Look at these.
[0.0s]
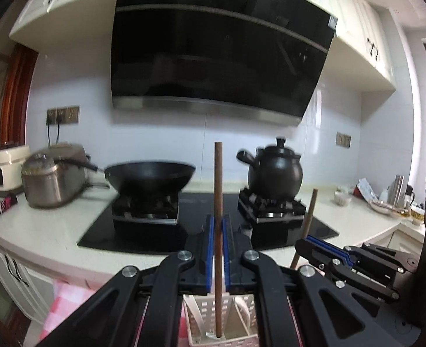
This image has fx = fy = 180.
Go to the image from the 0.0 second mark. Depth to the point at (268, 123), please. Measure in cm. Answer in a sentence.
Along the camera's viewing axis, the point at (268, 123) is 90.2 cm out.
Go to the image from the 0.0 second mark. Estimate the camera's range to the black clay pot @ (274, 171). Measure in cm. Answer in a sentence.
The estimated depth of the black clay pot @ (274, 171) from the camera is 57.1 cm.
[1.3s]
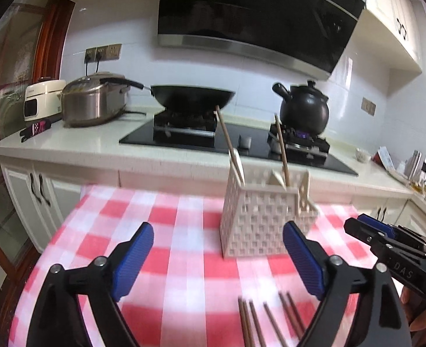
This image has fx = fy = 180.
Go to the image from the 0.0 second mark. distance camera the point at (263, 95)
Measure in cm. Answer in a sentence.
The scene depth at the point at (263, 95) is 71.3 cm.
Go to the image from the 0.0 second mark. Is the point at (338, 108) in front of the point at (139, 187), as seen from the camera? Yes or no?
No
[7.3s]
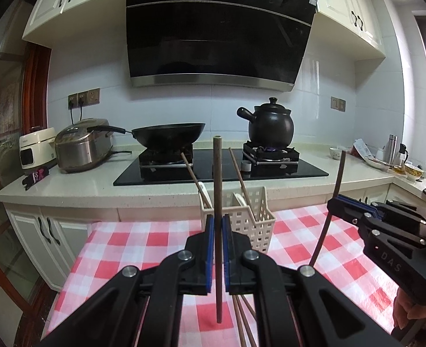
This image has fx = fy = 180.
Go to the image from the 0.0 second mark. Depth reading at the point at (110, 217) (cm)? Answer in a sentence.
The depth of the point at (110, 217) is 49.3 cm.
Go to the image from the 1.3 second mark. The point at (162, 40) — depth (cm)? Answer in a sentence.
The camera's distance to the point at (162, 40) comes out to 65.3 cm.
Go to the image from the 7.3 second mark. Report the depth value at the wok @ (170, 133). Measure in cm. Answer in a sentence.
Judging by eye, the wok @ (170, 133) is 60.4 cm from the camera.
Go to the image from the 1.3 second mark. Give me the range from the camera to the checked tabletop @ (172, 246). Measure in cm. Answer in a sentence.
From the lens, the checked tabletop @ (172, 246) is about 28.7 cm away.
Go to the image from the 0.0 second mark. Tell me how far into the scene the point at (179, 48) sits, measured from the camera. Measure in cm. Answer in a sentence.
From the lens, the point at (179, 48) is about 54.1 cm away.
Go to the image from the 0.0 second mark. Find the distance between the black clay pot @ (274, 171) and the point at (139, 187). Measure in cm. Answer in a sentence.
The vector from the black clay pot @ (274, 171) to the point at (139, 187) has a length of 42.3 cm.
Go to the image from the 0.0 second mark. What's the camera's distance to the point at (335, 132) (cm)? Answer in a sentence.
The camera is separated from the point at (335, 132) by 99.5 cm.
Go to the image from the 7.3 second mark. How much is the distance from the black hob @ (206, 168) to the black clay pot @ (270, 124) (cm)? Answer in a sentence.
The Euclidean distance from the black hob @ (206, 168) to the black clay pot @ (270, 124) measures 31.7 cm.
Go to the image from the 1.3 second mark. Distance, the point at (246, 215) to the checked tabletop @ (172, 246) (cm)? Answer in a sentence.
The direct distance between the point at (246, 215) and the checked tabletop @ (172, 246) works out to 14.6 cm.
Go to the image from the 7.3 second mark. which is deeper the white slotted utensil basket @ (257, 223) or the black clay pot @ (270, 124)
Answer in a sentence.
Of the white slotted utensil basket @ (257, 223) and the black clay pot @ (270, 124), the more remote from the camera is the black clay pot.
